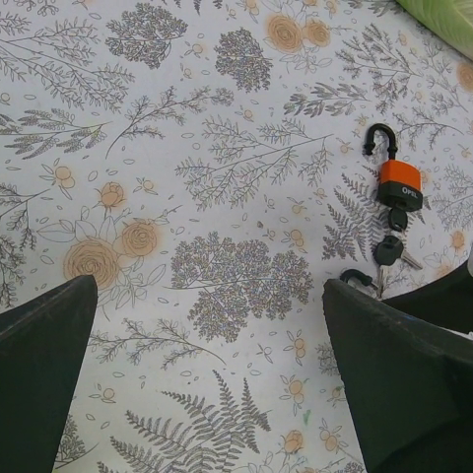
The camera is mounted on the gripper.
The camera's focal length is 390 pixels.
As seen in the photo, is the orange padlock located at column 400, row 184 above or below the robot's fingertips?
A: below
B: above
B
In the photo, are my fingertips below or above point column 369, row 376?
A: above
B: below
A
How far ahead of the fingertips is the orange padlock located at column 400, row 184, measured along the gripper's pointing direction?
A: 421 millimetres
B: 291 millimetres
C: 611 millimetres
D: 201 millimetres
D
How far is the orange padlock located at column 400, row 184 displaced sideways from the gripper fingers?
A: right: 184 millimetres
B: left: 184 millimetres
A
